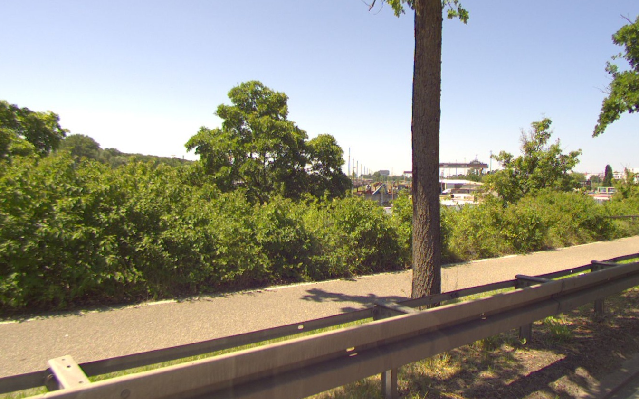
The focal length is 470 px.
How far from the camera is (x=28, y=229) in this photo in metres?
5.12

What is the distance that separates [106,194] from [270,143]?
24.1ft

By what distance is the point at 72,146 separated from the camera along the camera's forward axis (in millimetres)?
6068

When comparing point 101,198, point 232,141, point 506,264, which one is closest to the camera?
point 101,198

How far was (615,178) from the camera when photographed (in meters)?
38.8

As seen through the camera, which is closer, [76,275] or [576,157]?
[76,275]

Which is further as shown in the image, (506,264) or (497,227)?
(497,227)

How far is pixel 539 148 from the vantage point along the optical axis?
2140 cm

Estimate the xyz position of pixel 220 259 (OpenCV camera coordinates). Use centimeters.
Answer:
(-132, 78, 632)

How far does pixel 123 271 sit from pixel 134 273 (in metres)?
0.13

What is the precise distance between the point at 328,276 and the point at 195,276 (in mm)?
2253

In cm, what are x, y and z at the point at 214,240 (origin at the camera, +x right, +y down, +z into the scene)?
(-149, 56, 669)

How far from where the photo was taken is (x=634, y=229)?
19.7 meters

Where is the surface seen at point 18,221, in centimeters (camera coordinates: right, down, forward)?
(-380, 26, 597)

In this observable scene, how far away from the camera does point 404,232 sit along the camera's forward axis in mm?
9179

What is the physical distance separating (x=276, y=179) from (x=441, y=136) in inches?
394

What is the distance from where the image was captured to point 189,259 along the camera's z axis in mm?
6299

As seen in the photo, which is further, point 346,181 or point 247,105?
point 346,181

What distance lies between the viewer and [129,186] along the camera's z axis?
6296mm

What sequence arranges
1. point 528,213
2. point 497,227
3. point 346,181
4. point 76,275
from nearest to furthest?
point 76,275, point 497,227, point 528,213, point 346,181

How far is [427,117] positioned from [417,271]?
4.67 metres

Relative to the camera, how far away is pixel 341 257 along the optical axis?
7.54m

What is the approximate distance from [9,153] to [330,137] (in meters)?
10.2
